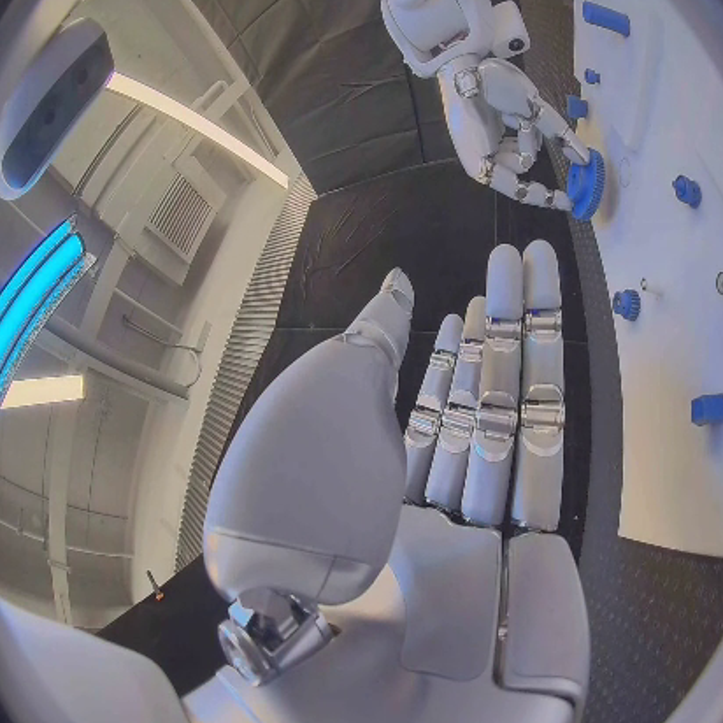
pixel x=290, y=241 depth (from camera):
1.52 m
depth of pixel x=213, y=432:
1.47 m
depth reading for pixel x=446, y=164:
0.95 m
